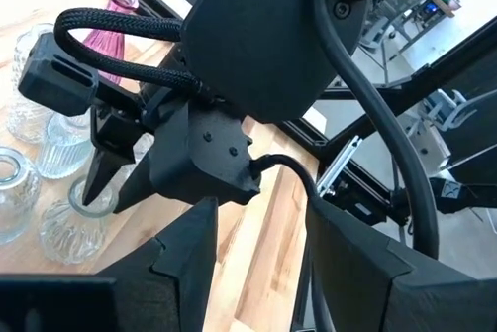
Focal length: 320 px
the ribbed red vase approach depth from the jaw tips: 12.5 in.
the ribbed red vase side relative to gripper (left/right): Left.
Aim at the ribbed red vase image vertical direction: Up.
